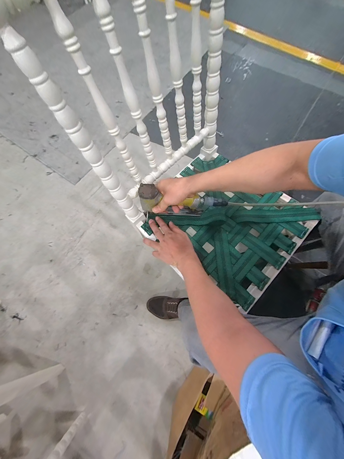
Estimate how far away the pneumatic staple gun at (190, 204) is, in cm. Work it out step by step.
Edge pixels: (139, 198), (228, 203)
True size ≈ 27.2 cm
Size in the image = √((228 - 139)² + (203 - 198)²) = 89 px
Focal length ≈ 170 px
Depth = focal length · true size / size in the image = 170 · 27.2 / 89 = 52.0 cm
